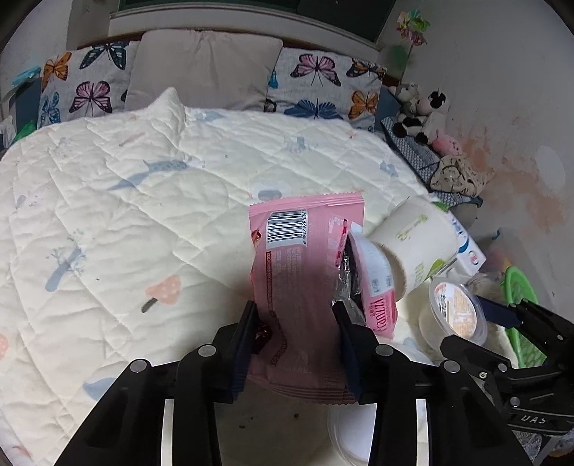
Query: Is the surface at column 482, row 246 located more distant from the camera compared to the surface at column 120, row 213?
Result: yes
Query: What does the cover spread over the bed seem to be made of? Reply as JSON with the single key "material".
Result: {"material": "fabric"}
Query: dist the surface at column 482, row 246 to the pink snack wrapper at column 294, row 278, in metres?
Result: It comes to 1.183 meters.
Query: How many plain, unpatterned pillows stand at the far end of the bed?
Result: There is one plain pillow.
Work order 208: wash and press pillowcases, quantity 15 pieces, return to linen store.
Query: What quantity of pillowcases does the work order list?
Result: 15 pieces
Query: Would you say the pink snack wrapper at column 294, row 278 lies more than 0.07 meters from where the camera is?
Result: yes
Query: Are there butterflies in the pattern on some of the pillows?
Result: Yes, there are.
